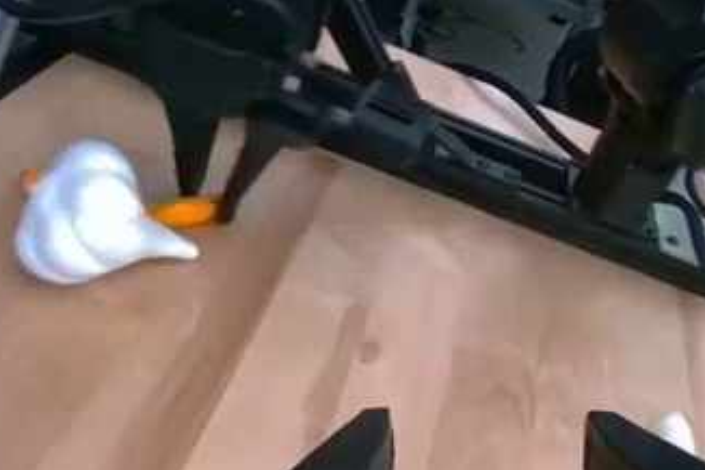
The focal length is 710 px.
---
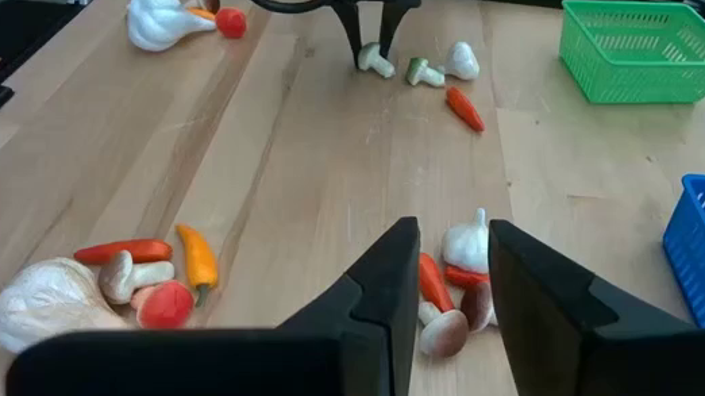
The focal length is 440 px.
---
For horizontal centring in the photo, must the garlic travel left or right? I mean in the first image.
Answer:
right
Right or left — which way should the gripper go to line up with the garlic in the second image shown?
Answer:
right
